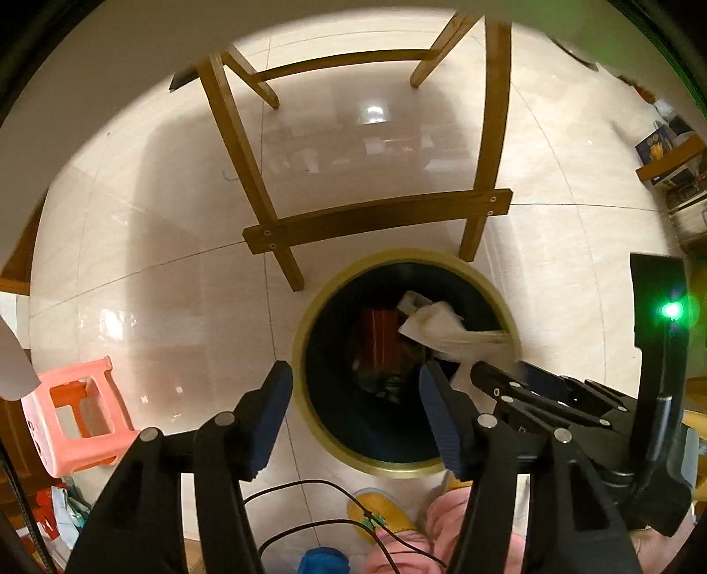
[request] Give me the depth of point (285, 330).
[reply] Roughly 51.0 centimeters.
[request] In three-dimensional space, how far apart are the tiled floor at (168, 246) and the crossbar at (376, 218)?
[reply] Close to 52.3 centimeters.
[request] depth from camera for the crossbar at (376, 218)
[reply] Somewhere near 36.1 centimeters.
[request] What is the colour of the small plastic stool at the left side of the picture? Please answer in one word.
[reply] Pink
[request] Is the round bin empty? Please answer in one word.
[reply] No
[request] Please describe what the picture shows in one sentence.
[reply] The picture shows a downward view past black gripper parts of a round, dark-lined bin with a gold rim holding discarded items, standing on a shiny tiled floor beside a wooden frame with a plastic stool to the left.
